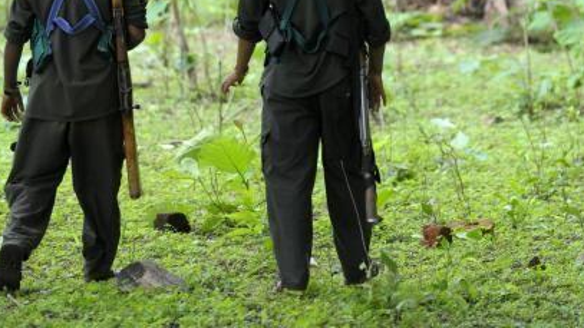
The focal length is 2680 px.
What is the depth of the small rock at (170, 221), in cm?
1274.2
